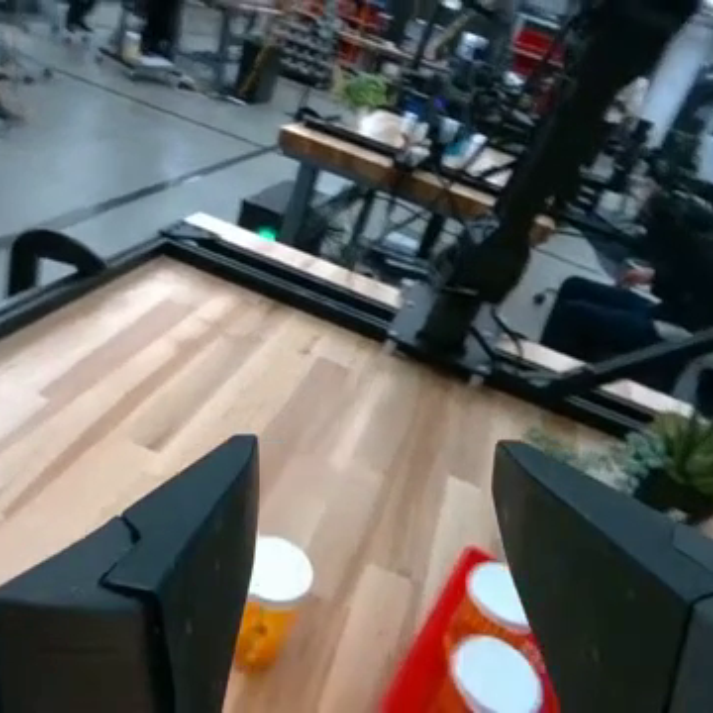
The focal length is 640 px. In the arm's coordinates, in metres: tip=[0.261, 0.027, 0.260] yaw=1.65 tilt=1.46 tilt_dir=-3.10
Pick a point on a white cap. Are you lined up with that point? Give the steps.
White cap: pixel (280, 581)
Spot straight below the gripper: below the image
Gap right in the image ≈ 0.020 m
Gap up in the image ≈ 0.166 m
Image right, in the arm's axes = (cos(yaw), sin(yaw)) = (cos(1.65), sin(1.65)) = (-0.079, 0.997)
Image up, in the arm's axes = (-sin(yaw), cos(yaw)) = (-0.997, -0.079)
Move = gap right × image right + gap up × image up = 0.020 × (-0.079, 0.997) + 0.166 × (-0.997, -0.079) = (-0.167, 0.007) m
Target = tip + move = (0.261, 0.027) + (-0.167, 0.007) = (0.094, 0.034) m
Distance to move = √((-0.167)² + 0.007²) = 0.167 m
Lined up (within 0.02 m)? 0.167 ≥ 0.02, so no
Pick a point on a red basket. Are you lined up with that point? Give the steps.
Red basket: pixel (422, 672)
Spot straight below the gripper: below the image
Gap right in the image ≈ 0.114 m
Gap up in the image ≈ 0.157 m
Image right, in the arm's axes = (cos(yaw), sin(yaw)) = (cos(1.65), sin(1.65)) = (-0.079, 0.997)
Image up, in the arm's axes = (-sin(yaw), cos(yaw)) = (-0.997, -0.079)
Move = gap right × image right + gap up × image up = 0.114 × (-0.079, 0.997) + 0.157 × (-0.997, -0.079) = (-0.166, 0.101) m
Target = tip + move = (0.261, 0.027) + (-0.166, 0.101) = (0.095, 0.128) m
Distance to move = √((-0.166)² + 0.101²) = 0.194 m
Lined up (within 0.02 m)? 0.194 ≥ 0.02, so no
